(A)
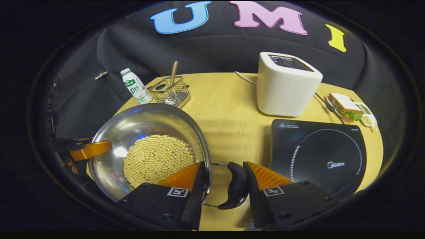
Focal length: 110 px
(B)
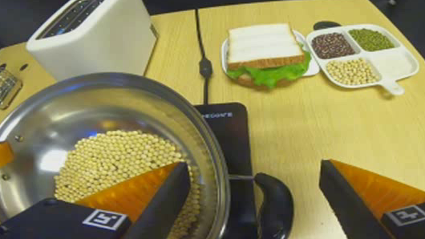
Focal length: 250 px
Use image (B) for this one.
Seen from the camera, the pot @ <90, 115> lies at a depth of 22.8cm.
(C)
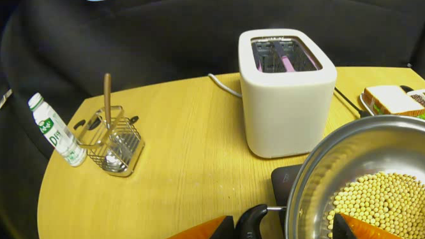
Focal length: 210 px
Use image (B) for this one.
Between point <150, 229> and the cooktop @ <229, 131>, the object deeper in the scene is the cooktop @ <229, 131>.
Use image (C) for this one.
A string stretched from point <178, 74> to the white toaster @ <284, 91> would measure 53.9cm.
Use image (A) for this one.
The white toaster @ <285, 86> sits 18.3cm from the camera.
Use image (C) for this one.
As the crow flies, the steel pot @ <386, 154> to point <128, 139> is 41.5cm.
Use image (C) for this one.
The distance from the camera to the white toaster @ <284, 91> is 21.9cm.
